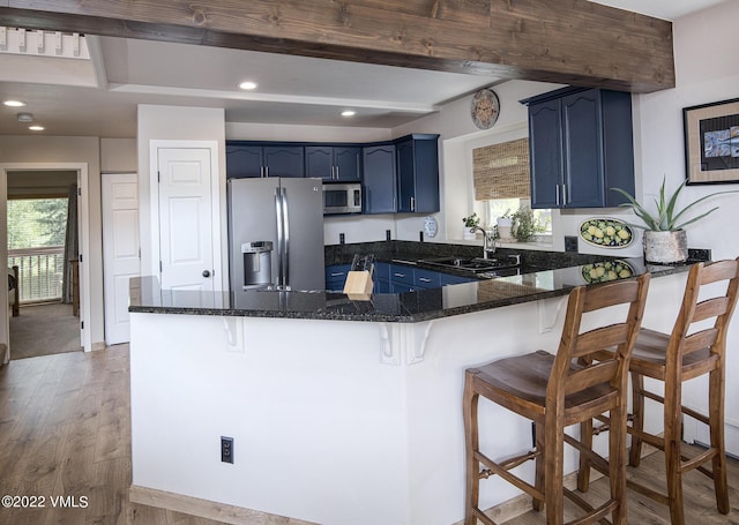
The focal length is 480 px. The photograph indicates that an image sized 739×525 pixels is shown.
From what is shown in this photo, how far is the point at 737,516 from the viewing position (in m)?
2.06

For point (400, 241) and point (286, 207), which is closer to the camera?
point (286, 207)

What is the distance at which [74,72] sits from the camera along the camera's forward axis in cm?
330

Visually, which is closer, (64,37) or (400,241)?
(64,37)

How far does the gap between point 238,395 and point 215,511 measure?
56cm

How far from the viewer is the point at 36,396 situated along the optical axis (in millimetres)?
3768

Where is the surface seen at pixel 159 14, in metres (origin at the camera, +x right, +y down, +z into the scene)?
(-0.71, -0.84, 1.61)

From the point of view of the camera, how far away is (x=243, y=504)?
2092 mm

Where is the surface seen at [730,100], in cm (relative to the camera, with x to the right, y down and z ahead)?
(190, -85, 250)

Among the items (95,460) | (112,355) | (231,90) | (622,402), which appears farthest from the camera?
(112,355)

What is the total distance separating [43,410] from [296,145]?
3.14 metres

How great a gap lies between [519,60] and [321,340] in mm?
1590

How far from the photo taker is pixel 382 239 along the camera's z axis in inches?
222

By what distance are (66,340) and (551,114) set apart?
5.76m

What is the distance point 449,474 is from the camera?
1952 mm

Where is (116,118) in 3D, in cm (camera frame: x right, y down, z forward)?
(-233, -133, 436)

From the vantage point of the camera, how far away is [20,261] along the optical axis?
320 inches

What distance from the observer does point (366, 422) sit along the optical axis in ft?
6.17

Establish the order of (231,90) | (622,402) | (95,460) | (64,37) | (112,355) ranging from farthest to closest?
1. (112,355)
2. (231,90)
3. (64,37)
4. (95,460)
5. (622,402)

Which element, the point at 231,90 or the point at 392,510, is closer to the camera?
the point at 392,510

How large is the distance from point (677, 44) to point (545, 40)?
1.01 meters

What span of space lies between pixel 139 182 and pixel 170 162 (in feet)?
1.03

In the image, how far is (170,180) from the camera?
4.09 metres
